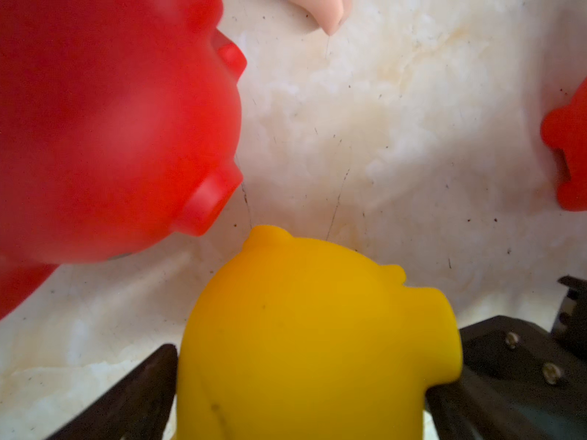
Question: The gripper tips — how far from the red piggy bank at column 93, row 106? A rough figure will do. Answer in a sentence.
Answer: Distance is 10 cm.

